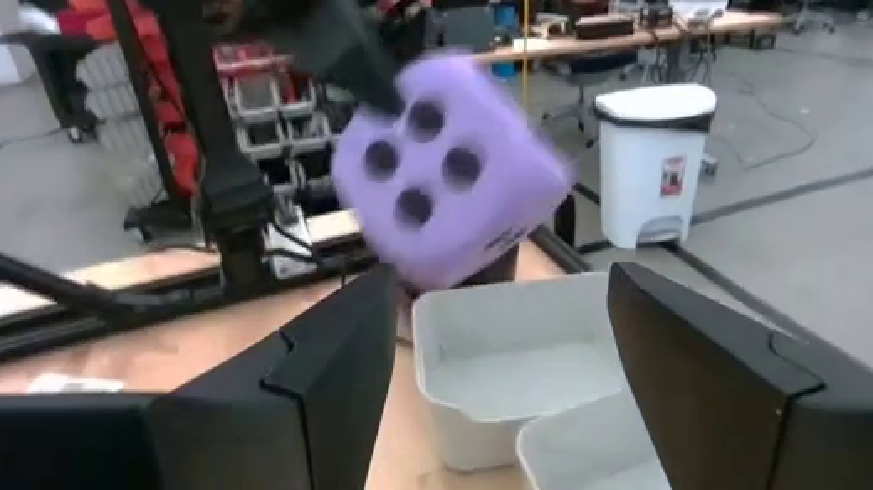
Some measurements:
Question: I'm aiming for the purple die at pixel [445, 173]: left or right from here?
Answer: Left

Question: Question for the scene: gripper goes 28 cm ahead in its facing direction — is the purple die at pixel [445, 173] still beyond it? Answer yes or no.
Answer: No

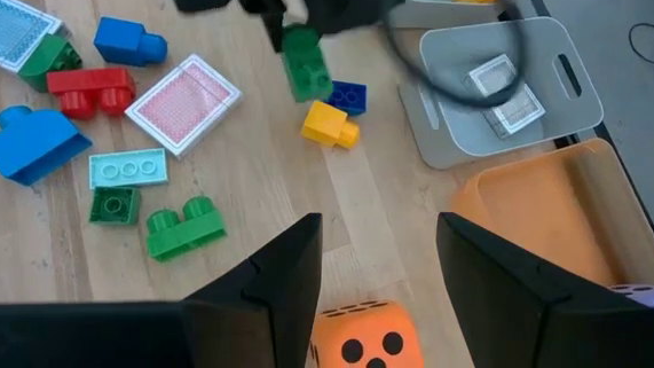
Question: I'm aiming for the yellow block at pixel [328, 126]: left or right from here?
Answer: Left

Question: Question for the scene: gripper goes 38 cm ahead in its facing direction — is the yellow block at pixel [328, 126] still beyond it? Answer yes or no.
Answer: No

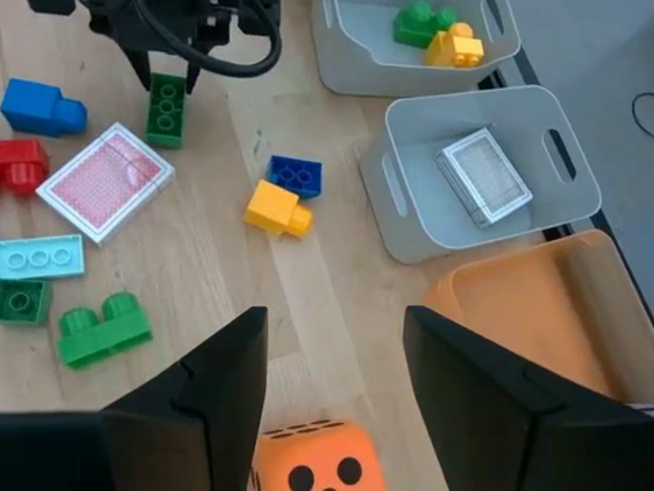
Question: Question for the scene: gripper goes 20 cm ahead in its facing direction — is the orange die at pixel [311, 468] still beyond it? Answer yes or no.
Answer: No

